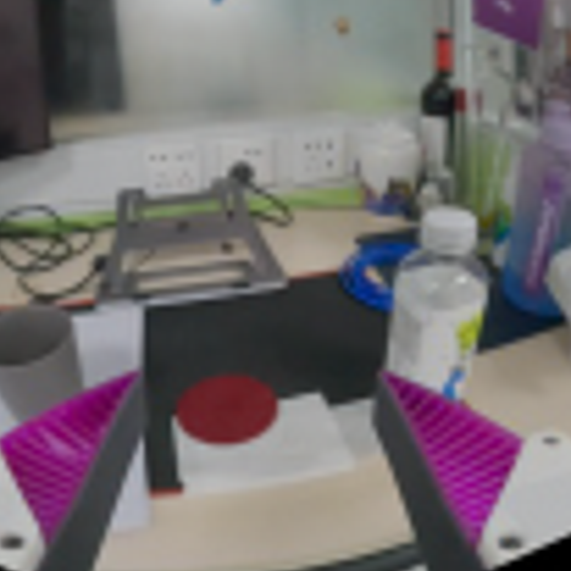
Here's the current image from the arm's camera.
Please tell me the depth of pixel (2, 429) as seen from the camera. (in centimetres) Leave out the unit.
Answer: 36.6
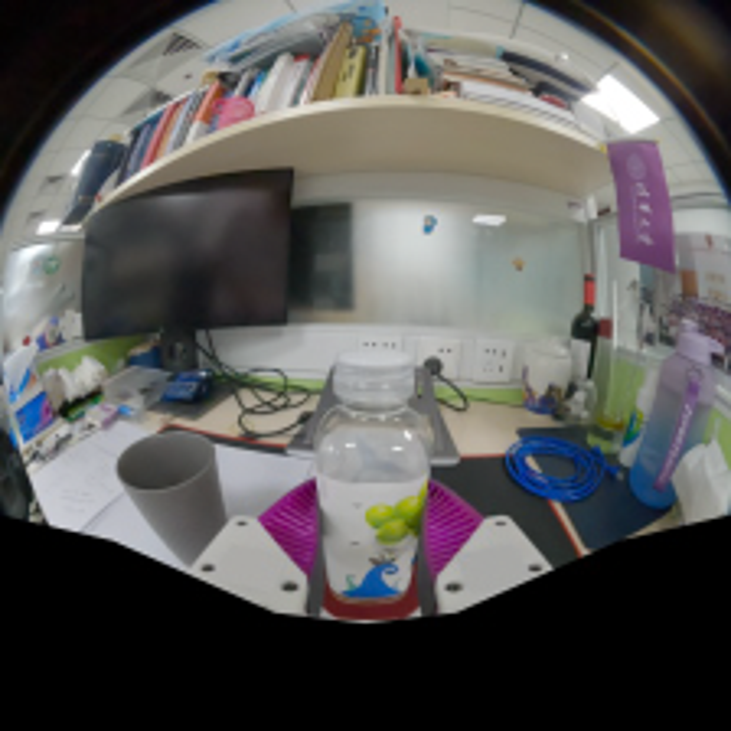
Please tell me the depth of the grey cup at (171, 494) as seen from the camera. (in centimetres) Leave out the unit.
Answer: 12.4
